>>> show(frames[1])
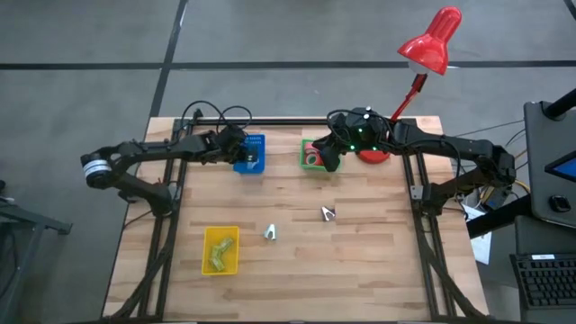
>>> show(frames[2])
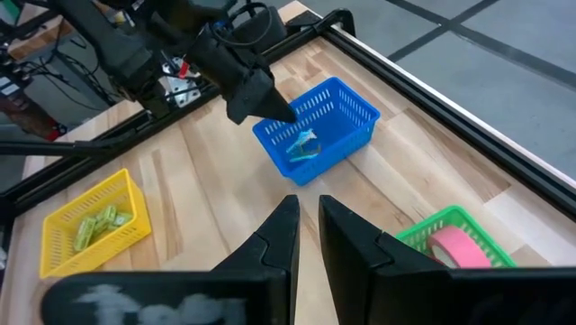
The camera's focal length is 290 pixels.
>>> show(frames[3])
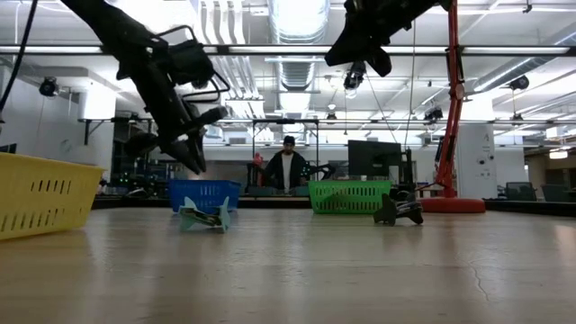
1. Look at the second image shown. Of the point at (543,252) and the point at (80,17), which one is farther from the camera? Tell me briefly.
The point at (80,17) is more distant.
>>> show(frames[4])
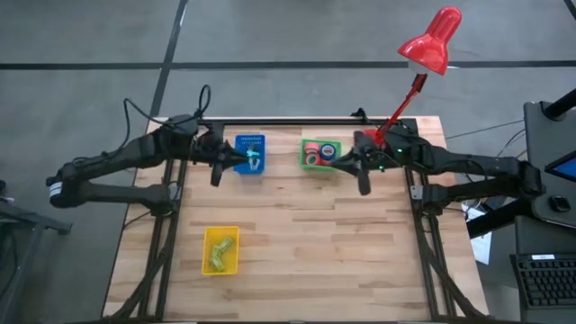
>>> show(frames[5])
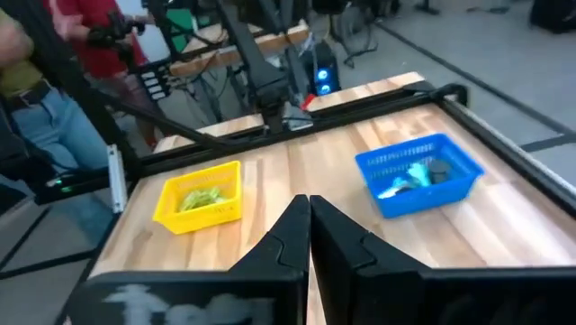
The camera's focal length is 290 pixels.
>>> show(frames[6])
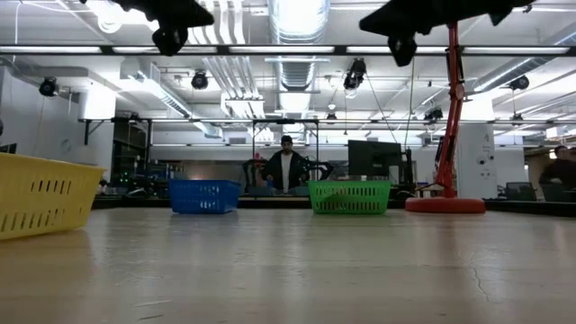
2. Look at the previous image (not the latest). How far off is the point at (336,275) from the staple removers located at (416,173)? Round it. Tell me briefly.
About 42 centimeters, straight-line.
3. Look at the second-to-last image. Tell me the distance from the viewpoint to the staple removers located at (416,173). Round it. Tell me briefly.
The camera is 45 centimeters from the staple removers located at (416,173).
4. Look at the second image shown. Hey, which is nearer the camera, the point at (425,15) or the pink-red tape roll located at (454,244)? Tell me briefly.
the pink-red tape roll located at (454,244)
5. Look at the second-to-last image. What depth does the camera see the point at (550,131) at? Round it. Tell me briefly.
About 183 centimeters.
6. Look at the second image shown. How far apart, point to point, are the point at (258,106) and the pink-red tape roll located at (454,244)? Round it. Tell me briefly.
That's roughly 26 centimeters.
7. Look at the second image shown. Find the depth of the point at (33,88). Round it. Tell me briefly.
About 153 centimeters.
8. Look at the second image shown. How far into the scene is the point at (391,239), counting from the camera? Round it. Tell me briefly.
Looks like 7 centimeters.
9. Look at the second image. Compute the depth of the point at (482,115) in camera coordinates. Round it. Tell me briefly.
That's 143 centimeters.
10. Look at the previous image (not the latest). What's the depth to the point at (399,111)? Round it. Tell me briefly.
Approximately 68 centimeters.
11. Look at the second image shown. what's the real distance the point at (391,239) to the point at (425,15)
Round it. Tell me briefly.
About 234 centimeters.
